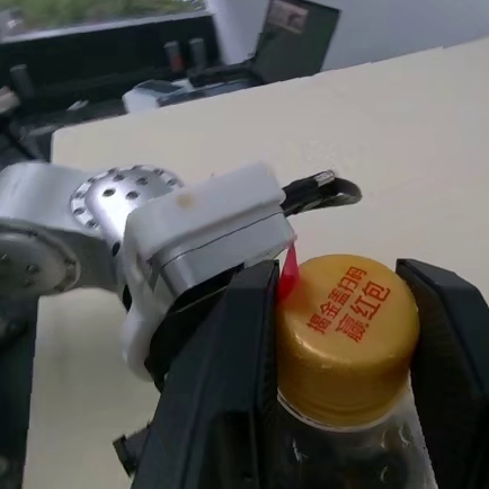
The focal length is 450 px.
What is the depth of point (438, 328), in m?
0.076
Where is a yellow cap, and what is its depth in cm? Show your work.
Position in the image: (347, 323)
Opposite edges: (344, 426), (350, 256)
Span in the image = sqrt((350 - 344)^2 + (426 - 256)^2) = 170 px
Physical span ≈ 3.3 cm
Depth = focal length * physical span / span in the image = 450 * 3.3 / 170 = 8.7 cm
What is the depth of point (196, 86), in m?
1.031
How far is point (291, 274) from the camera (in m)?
0.087
